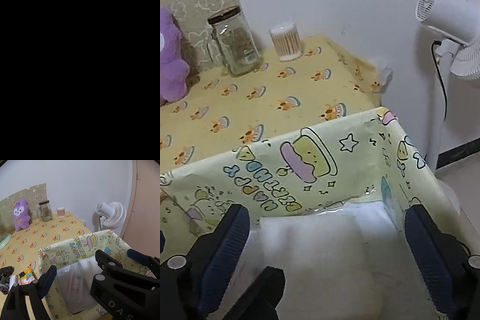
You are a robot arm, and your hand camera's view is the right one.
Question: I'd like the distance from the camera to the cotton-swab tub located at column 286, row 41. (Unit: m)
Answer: It's roughly 0.509m from the lens.

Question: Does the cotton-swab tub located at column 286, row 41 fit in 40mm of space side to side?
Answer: No.

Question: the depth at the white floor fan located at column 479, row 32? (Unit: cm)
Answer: It's roughly 49.4cm from the lens.

